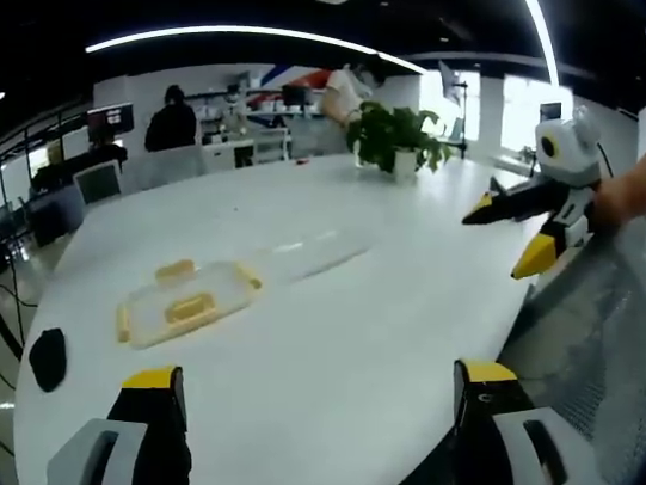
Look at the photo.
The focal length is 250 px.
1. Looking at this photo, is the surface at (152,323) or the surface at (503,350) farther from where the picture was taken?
The surface at (152,323).
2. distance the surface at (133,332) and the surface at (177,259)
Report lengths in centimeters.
17.4 cm.
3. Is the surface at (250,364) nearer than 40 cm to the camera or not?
Yes.
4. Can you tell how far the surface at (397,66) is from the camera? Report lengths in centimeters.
481.5 cm.
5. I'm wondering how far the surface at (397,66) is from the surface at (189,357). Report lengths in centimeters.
660.4 cm.
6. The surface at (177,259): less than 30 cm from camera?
No.
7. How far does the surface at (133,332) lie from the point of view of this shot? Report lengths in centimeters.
22.9 cm.
